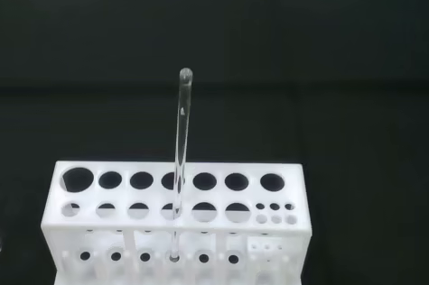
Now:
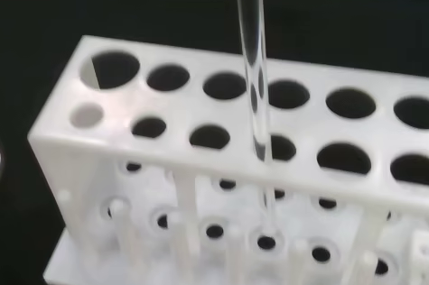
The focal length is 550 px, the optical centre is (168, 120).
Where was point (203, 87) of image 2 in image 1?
[130, 183]
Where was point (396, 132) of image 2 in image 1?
[225, 193]
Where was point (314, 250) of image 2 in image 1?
[200, 256]
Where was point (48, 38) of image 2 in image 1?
[12, 147]
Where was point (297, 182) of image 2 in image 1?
[184, 226]
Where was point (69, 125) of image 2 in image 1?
[61, 216]
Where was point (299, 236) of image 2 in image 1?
[189, 251]
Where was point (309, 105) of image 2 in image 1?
[185, 185]
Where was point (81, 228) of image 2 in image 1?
[73, 269]
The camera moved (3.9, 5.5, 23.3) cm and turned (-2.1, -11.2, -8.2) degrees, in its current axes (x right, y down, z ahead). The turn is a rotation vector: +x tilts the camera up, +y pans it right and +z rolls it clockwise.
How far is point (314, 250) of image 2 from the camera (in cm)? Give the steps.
Same point in image 1: (200, 256)
Lens distortion: small
Corrected for the turn = (200, 256) rotated by (2.1, 11.2, 8.2) degrees = (290, 249)
Shift in x = 290 - 314 = -24 px
Pixels from centre = 290 - 168 = 122 px
Depth = (focal length * move right - pixels from centre * move ahead) / shift = (550 * 3.9 - 122 * 23.3) / (-24) = (2145 - 2842.6) / (-24) = -697.6 / (-24) = 29.1 cm
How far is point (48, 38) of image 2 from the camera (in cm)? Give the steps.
Same point in image 1: (12, 147)
Lens distortion: small
Corrected for the turn = (12, 147) rotated by (2.1, 11.2, 8.2) degrees = (122, 112)
Shift in x = 122 - 48 = 74 px
Pixels from centre = 122 - 168 = -46 px
Depth = (focal length * move right - pixels from centre * move ahead) / shift = (550 * 3.9 - (-46) * 23.3) / 74 = (2145 - (-1071.8)) / 74 = 3216.8 / 74 = 43.5 cm
